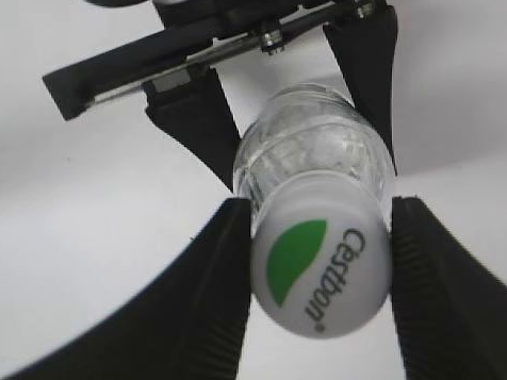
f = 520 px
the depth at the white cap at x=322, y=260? Depth: 10.6 centimeters.
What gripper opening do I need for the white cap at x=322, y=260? Approximately 2.9 centimeters.
